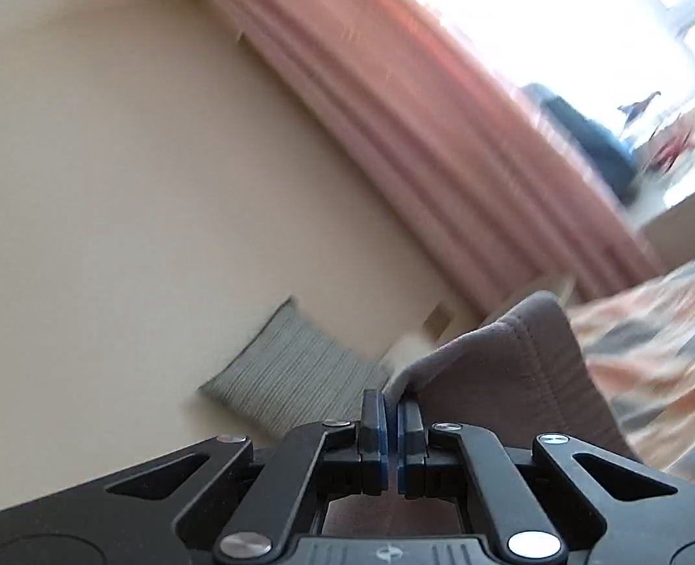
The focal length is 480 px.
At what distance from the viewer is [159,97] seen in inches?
67.68

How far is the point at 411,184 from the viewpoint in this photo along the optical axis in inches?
72.69

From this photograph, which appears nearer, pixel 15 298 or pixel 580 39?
pixel 15 298

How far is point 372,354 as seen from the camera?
157.7 centimetres

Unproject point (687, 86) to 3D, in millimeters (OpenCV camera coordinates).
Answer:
(1562, -942, 1741)

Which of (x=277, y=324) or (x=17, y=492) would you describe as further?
(x=277, y=324)

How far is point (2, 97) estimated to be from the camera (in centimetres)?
136.7

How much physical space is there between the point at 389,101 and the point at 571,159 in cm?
69.0

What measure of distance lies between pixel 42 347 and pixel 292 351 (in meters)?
0.691

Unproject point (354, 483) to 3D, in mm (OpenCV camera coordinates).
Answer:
(1, 41, 94)

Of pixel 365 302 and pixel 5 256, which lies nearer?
pixel 5 256

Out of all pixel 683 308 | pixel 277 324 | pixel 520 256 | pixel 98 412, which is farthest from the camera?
pixel 520 256

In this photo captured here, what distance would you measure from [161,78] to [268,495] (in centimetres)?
205.7

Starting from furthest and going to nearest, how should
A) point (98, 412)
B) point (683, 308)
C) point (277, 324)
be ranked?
point (277, 324) > point (98, 412) > point (683, 308)

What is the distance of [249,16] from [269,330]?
1.454m

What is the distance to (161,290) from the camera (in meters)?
1.342

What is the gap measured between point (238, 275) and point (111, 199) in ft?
1.598

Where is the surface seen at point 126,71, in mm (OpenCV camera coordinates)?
(-914, -852, 1709)

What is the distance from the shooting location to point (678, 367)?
0.702 metres

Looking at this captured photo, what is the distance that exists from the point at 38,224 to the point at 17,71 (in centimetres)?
76.9

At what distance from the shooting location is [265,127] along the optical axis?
6.214 ft

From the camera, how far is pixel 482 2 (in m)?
2.026

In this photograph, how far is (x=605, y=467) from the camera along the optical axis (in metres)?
0.075
